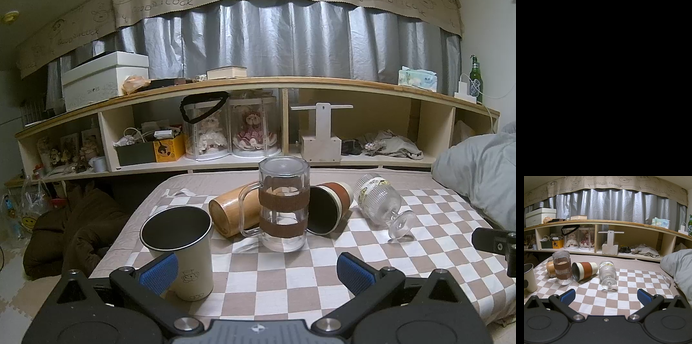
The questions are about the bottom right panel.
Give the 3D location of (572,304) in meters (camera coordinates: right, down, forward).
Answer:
(-0.118, 0.145, 0.280)

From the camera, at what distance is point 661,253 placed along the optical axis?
0.922 m

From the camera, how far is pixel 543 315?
4.6 centimetres

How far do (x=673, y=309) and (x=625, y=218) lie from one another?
3.411ft

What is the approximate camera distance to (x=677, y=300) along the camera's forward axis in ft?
0.219

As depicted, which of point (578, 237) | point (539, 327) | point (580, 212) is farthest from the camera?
point (580, 212)

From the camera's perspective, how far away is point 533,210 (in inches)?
27.45

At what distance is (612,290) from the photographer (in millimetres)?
359

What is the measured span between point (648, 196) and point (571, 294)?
1.166 m

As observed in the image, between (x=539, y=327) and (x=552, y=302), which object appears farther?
(x=552, y=302)

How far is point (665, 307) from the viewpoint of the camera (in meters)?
0.074

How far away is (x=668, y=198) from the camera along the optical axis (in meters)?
0.778

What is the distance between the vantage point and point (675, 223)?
87.0 centimetres

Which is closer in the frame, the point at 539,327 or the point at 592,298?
the point at 539,327

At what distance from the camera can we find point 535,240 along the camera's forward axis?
0.972 m

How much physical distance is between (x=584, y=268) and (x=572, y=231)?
61.0 cm

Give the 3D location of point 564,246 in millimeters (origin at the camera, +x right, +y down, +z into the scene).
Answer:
(-451, -147, 912)

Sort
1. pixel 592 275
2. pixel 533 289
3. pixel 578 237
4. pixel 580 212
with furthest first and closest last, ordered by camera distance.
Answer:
pixel 580 212
pixel 578 237
pixel 592 275
pixel 533 289

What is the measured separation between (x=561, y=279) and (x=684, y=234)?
3.399 feet

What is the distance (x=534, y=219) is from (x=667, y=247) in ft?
4.619

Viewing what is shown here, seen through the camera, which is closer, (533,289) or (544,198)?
(533,289)

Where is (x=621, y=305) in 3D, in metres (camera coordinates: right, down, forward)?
(0.043, 0.149, 0.290)

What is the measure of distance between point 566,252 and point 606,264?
0.566ft
